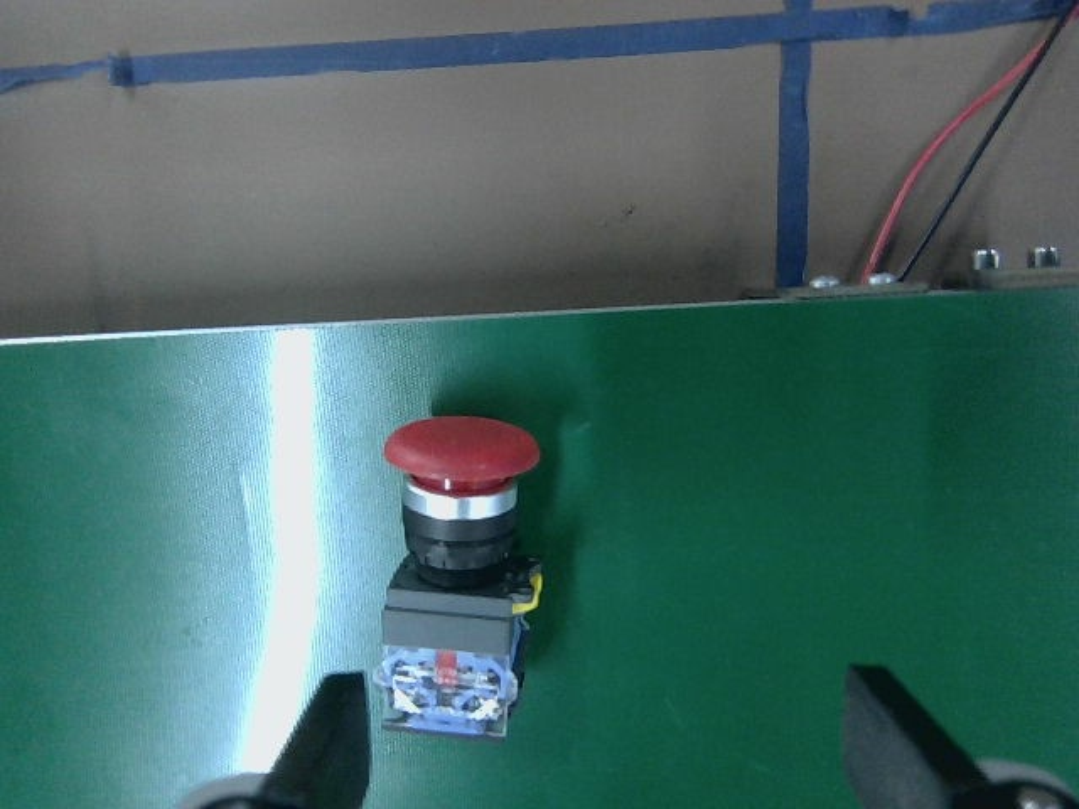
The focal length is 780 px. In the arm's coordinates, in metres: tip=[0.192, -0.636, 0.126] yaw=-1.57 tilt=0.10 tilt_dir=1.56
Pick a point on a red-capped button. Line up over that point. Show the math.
Red-capped button: at (450, 454)
Going straight down, the gripper lands at: (609, 595)
Error right in the image ≈ -0.037 m
Error up in the image ≈ 0.044 m
Image right, in the arm's axes = (cos(yaw), sin(yaw)) = (cos(-1.57), sin(-1.57)) = (0.001, -1.000)
Image up, in the arm's axes = (-sin(yaw), cos(yaw)) = (1.000, 0.001)
Move = error right × image right + error up × image up = -0.037 × (0.001, -1.000) + 0.044 × (1.000, 0.001) = (0.044, 0.037) m
Goal = tip + move = (0.192, -0.636) + (0.044, 0.037) = (0.236, -0.599) m
Length of the move = √(0.044² + 0.037²) = 0.057 m
Lined up already (within 0.02 m)? 0.057 ≥ 0.02, so no
